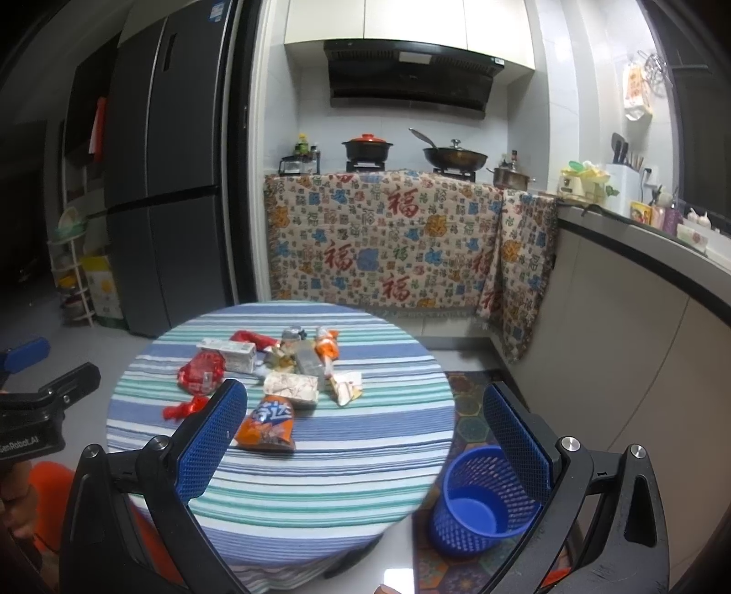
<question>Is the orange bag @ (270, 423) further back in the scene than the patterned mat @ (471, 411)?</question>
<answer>no</answer>
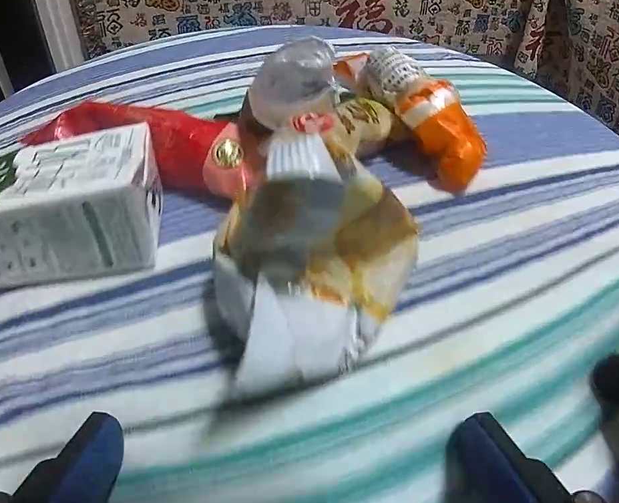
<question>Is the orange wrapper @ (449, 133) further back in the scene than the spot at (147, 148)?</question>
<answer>yes</answer>
